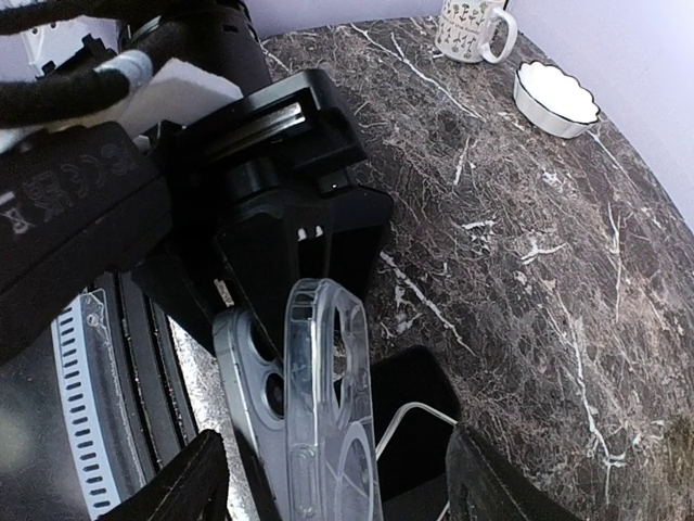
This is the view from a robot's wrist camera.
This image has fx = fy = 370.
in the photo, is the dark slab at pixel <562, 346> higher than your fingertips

yes

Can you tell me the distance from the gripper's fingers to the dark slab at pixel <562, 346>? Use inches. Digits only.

12.2

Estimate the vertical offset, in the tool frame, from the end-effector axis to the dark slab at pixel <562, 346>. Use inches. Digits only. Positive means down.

4.8

